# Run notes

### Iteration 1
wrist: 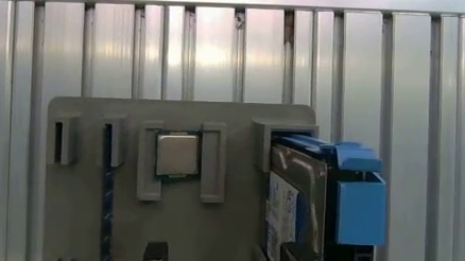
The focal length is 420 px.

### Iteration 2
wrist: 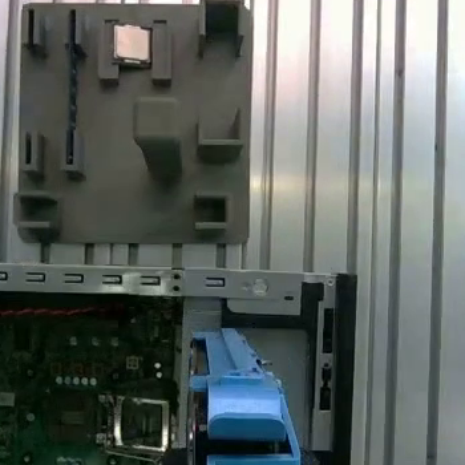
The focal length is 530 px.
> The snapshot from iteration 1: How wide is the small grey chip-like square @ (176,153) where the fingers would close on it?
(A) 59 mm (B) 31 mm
B
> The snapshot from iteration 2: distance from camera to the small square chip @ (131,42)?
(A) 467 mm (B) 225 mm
A
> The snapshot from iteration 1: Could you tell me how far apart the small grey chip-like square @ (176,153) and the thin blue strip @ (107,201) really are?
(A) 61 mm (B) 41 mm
A
